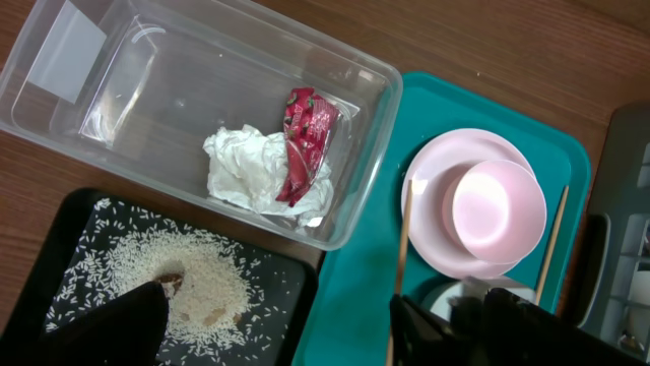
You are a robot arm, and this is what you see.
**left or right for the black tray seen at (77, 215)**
Looks like left.

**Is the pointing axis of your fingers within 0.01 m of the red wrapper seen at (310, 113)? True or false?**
false

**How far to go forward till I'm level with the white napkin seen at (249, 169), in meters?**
0.241 m in the pointing direction.

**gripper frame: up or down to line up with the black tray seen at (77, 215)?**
In the gripper's frame, pointing straight at the black tray seen at (77, 215) requires the gripper to move down.

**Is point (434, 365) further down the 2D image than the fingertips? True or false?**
True.

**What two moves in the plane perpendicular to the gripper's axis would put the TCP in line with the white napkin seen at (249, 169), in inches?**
The alignment correction needed for the white napkin seen at (249, 169) in the tool frame is 3.1 in to the left and 2.5 in down.

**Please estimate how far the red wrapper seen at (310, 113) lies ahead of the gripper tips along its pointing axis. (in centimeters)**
Estimated 28.6 cm.

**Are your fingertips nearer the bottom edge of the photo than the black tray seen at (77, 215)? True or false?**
True.

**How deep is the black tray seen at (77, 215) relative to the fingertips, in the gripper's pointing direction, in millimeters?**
Still 231 mm.

